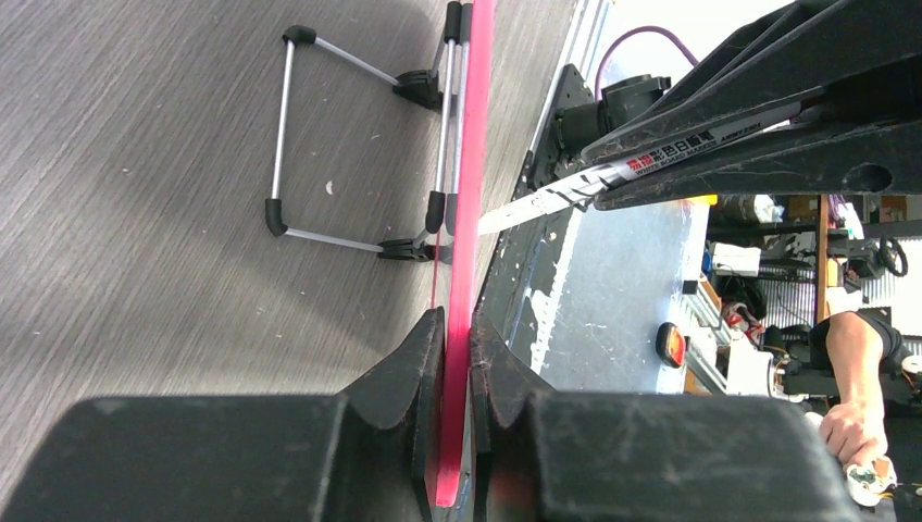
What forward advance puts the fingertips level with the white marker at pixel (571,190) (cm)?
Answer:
4.5 centimetres
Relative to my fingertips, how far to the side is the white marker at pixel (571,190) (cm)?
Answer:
right: 4.2 centimetres
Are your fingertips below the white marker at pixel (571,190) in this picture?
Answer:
yes
